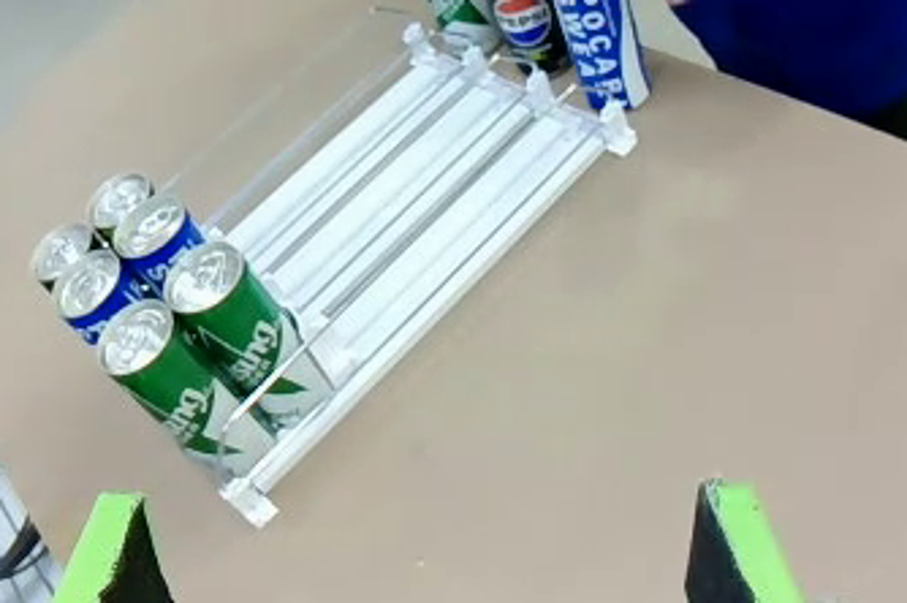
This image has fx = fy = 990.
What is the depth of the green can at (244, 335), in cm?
58.9
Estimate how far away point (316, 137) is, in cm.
83.8
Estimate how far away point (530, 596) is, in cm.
50.8
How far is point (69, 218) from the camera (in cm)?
89.2
